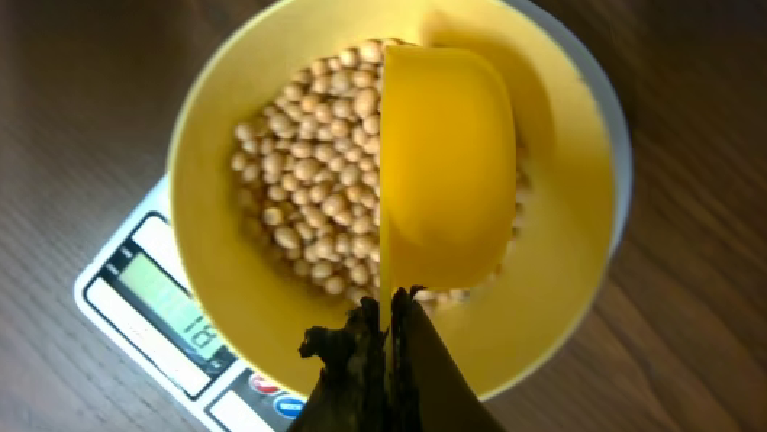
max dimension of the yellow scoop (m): 0.05
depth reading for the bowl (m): 0.14
